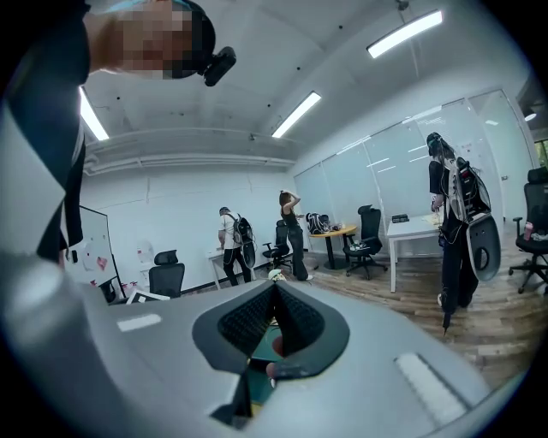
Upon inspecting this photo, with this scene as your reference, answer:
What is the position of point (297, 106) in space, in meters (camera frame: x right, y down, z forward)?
(0.350, -1.751, 1.661)

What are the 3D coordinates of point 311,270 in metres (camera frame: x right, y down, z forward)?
(0.726, 1.083, 2.463)

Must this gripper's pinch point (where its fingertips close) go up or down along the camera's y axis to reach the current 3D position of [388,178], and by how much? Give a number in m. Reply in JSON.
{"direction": "up", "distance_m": 0.745}

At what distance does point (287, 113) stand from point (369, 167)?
215.4 cm

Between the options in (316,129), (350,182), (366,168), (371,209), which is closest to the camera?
(371,209)

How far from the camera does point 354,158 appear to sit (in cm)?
226.8

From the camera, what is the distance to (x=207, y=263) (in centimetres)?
254.0

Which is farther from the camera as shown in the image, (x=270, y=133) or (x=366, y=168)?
(x=270, y=133)

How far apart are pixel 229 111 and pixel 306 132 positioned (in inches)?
78.58

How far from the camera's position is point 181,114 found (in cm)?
190.5

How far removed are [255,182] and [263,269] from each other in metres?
2.303

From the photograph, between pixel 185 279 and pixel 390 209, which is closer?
pixel 390 209

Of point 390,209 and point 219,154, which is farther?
point 219,154

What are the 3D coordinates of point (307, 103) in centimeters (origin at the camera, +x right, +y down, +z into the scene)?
(49.8, -175.6, 157.5)

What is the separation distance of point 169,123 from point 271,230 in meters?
3.591

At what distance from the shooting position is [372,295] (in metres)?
1.232

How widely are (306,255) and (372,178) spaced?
2507 mm

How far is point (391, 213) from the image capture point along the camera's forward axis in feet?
6.145

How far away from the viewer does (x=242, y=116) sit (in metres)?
2.558

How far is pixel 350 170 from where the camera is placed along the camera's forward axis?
2.390 metres

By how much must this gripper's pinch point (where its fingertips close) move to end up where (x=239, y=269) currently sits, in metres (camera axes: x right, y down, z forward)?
(-0.841, 1.187, 2.762)

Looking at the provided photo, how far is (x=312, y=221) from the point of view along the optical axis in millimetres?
2395

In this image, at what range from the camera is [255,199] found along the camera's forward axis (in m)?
3.351

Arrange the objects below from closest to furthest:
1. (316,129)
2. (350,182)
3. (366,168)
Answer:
(366,168) → (350,182) → (316,129)

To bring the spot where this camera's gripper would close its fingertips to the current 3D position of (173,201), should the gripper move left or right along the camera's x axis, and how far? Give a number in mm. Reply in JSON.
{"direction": "left", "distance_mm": 2158}

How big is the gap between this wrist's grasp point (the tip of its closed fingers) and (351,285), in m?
2.086

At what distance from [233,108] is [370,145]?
9.455 feet
